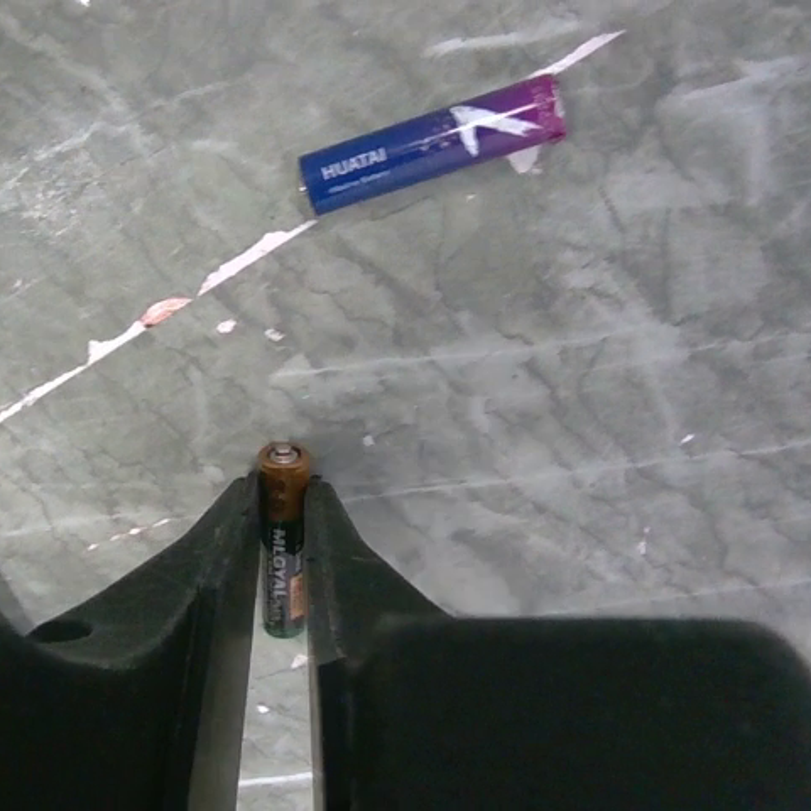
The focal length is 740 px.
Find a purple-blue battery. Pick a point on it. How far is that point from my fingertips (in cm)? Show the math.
Where the fingertips would meet: at (280, 494), depth ~ 14.9 cm
Purple-blue battery: at (467, 134), depth ~ 11.5 cm
Forward = object depth - fingertip depth = 11.5 - 14.9 = -3.4 cm
Right of the fingertips ~ 3.1 cm
Down from the fingertips ~ -6.1 cm
Straight-line distance = sqrt(forward**2 + right**2 + down**2) = sqrt((-3.4)**2 + 3.1**2 + (-6.1)**2) = 7.6 cm
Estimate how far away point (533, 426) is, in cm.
14.6
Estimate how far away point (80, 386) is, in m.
0.144
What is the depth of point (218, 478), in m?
0.152
